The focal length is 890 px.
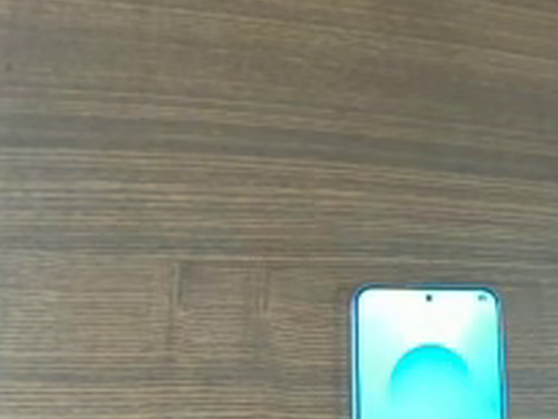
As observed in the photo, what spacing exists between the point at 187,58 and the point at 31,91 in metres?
0.066

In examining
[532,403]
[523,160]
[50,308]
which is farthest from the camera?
[523,160]

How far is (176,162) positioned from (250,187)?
3.3cm

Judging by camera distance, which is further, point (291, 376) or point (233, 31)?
point (233, 31)

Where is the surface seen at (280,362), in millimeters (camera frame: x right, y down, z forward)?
(1, 65, 380)

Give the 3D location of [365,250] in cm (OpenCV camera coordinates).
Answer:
(3.9, 1.9, 39.9)

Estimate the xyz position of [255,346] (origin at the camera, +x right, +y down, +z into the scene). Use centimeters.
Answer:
(-0.9, 5.8, 37.9)

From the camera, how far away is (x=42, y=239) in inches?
14.61

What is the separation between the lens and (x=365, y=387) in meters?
0.378

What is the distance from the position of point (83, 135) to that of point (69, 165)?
0.046 ft

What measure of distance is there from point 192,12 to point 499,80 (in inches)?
5.97

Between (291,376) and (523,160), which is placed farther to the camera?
(523,160)

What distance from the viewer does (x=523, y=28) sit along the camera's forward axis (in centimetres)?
44.4

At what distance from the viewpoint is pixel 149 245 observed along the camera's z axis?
379 mm

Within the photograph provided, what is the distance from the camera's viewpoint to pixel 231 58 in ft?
1.333

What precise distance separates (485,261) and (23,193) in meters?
0.204

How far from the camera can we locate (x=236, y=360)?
0.376 m

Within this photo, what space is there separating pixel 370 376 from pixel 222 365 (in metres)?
0.063

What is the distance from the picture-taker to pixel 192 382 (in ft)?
1.215

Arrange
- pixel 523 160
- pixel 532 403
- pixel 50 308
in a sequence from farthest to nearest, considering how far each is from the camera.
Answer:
pixel 523 160 → pixel 532 403 → pixel 50 308

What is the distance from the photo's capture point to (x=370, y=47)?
42.3 cm

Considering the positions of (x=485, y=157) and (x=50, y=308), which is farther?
(x=485, y=157)

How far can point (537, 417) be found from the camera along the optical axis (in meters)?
0.399
